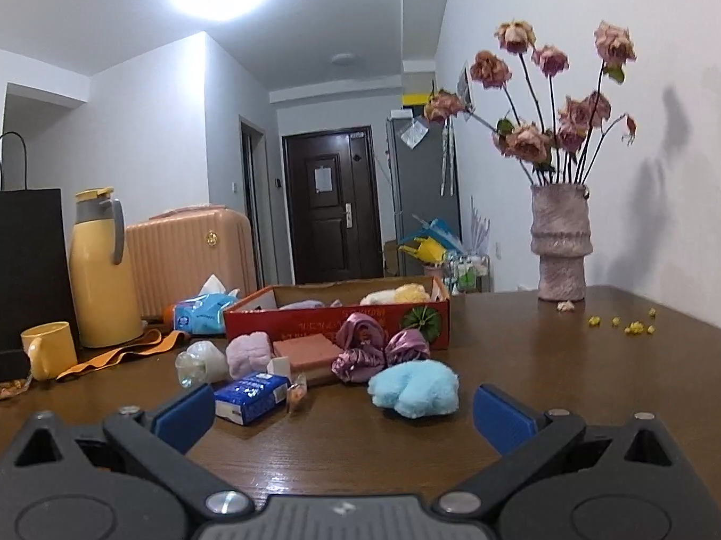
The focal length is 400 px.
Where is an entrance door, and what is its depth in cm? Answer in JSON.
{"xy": [332, 205], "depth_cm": 500.9}
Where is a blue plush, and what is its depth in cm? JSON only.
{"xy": [415, 386], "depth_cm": 35.2}
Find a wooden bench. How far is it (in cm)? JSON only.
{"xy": [584, 389], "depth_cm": 35.5}
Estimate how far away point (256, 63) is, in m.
3.568
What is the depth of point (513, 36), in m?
0.550
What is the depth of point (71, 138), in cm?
294.8
